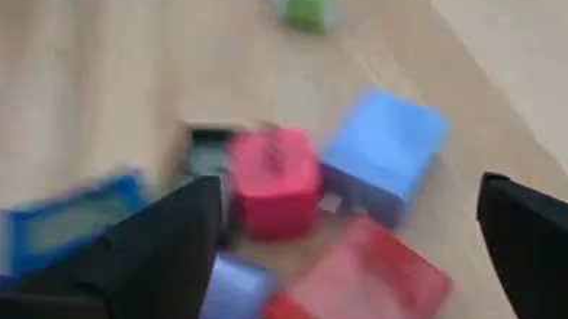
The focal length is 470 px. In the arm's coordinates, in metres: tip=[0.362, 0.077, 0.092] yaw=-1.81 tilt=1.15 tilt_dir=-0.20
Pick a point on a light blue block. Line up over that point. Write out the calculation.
Light blue block: pixel (381, 154)
Where the gripper would land: (349, 317)
Error right in the picture: about 0.019 m
Error up in the picture: about 0.073 m
Picture right, in the arm's axes = (cos(yaw), sin(yaw)) = (cos(-1.81), sin(-1.81)) = (-0.237, -0.972)
Picture up, in the arm's axes = (-sin(yaw), cos(yaw)) = (0.972, -0.237)
Move = error right * picture right + error up * picture up = 0.019 * (-0.237, -0.972) + 0.073 * (0.972, -0.237) = (0.066, -0.036) m
New position = tip + move = (0.362, 0.077) + (0.066, -0.036) = (0.428, 0.041) m
Length of the move = sqrt(0.066^2 + (-0.036)^2) = 0.075 m
Lined up already (within 0.02 m)? 0.075 >= 0.02, so no
